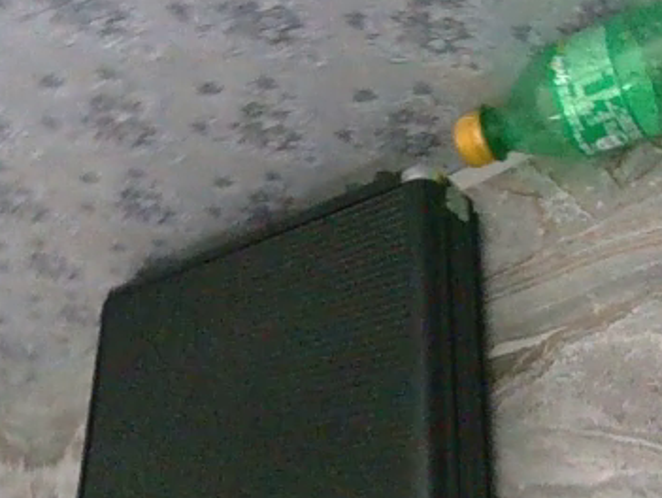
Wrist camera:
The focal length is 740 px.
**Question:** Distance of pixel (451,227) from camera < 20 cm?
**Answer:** Nope.

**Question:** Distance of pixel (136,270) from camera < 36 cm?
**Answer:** Nope.

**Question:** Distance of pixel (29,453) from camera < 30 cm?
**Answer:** Nope.

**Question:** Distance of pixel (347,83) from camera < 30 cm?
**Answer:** Nope.

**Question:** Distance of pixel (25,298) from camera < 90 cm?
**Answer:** Yep.

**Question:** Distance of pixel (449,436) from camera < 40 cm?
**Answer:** Yep.

